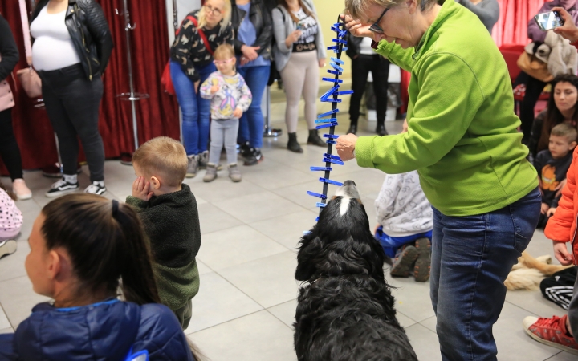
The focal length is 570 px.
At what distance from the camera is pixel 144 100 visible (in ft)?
17.4

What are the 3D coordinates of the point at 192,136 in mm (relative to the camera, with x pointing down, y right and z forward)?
(-378, -836, 4961)

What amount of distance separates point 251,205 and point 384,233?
4.15ft

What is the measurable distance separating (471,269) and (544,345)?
1.16 meters

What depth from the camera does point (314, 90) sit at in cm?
562

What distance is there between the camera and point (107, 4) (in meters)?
4.89

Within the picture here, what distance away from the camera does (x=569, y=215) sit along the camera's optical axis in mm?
2352

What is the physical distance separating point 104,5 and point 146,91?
82 centimetres

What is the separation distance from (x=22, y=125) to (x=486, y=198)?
4.30 metres

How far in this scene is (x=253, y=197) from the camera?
4.45m

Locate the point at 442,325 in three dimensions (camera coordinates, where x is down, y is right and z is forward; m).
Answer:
(0.46, 0.49, 1.83)

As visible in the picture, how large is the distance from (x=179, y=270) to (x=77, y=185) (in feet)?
9.57

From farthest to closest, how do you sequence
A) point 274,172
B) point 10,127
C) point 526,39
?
1. point 526,39
2. point 274,172
3. point 10,127

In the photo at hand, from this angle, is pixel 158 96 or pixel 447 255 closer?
pixel 447 255

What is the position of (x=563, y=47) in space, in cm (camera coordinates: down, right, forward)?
(-109, 225, 470)

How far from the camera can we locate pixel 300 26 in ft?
17.1

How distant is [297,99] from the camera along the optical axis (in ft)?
18.4

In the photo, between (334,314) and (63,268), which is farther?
(334,314)

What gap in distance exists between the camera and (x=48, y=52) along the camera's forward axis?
3.91 m

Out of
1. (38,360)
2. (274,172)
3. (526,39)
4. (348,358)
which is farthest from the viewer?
(526,39)

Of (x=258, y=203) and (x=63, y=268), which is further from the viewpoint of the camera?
(x=258, y=203)

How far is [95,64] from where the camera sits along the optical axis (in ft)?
13.3

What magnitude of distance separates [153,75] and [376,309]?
4.09 meters
